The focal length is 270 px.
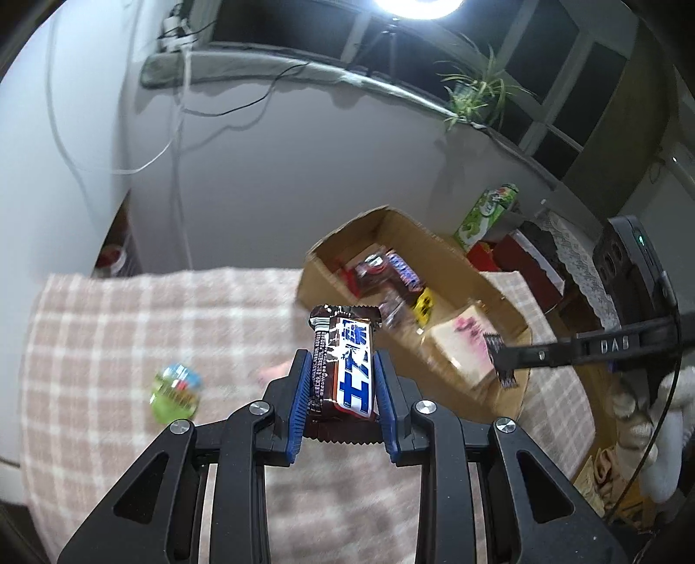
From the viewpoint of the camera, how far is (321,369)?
110mm

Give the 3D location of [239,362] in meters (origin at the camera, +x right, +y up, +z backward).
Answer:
(-0.090, -0.065, -0.214)

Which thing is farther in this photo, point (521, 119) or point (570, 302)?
point (521, 119)

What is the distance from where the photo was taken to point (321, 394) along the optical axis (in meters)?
0.100

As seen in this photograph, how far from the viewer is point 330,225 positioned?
0.783 metres

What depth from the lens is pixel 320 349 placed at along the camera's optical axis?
4.71 inches

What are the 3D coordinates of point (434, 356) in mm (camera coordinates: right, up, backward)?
(92, -69, -252)

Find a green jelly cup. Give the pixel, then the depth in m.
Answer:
(176, 388), 0.165 m

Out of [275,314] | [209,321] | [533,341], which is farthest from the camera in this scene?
[533,341]

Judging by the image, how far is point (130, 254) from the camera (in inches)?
21.91

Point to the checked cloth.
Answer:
[109,330]

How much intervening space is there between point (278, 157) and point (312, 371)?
0.587m

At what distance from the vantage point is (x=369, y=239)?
0.360 m

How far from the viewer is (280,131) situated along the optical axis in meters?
0.513

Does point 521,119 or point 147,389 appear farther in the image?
point 521,119

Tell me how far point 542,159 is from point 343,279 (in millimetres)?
2383

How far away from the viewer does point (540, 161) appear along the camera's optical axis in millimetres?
1607

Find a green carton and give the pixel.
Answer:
[486, 213]

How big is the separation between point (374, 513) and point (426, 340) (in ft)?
0.575

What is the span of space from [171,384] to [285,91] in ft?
1.838
